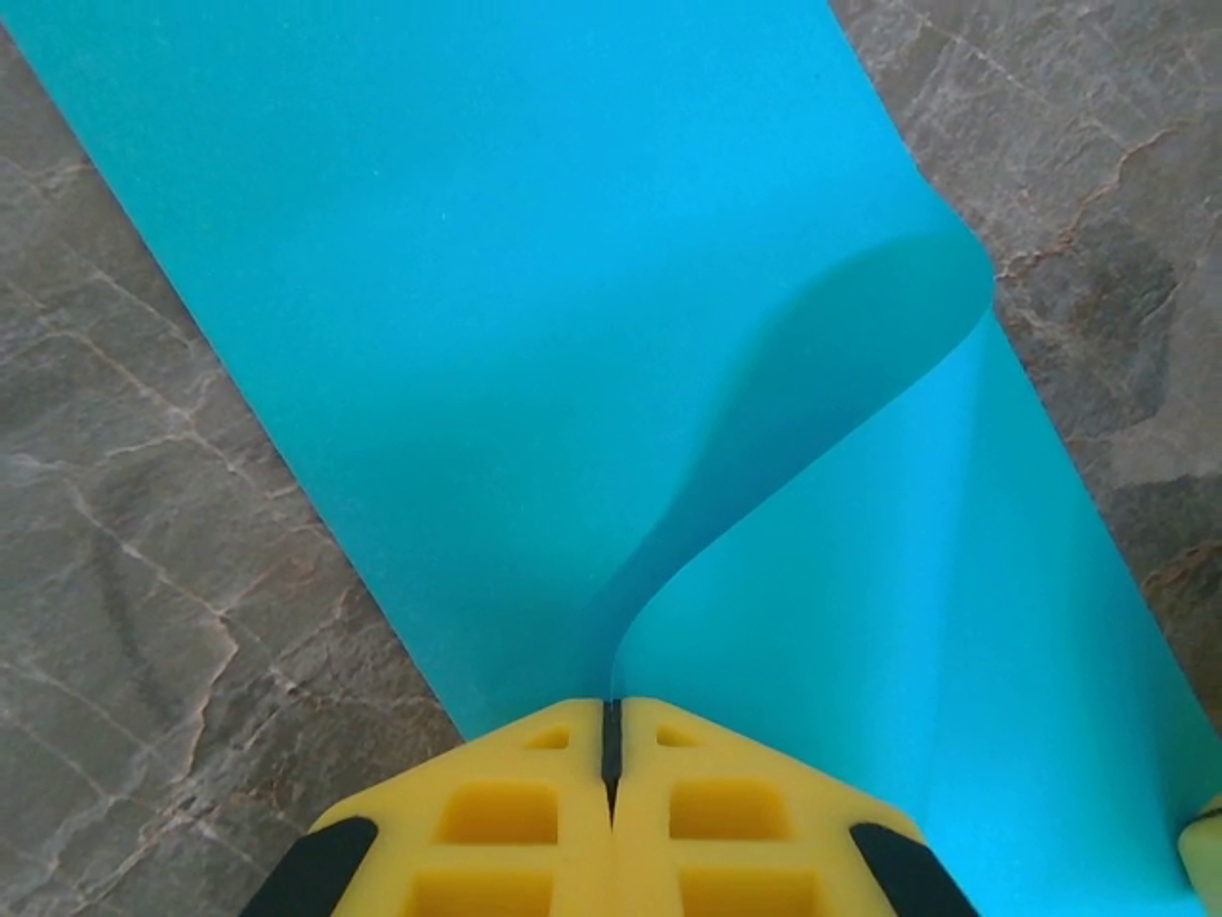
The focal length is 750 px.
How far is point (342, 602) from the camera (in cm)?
9.1
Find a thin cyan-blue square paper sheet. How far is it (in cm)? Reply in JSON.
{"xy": [478, 287], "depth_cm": 9.4}
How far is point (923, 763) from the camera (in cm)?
10.5
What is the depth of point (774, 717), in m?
0.101
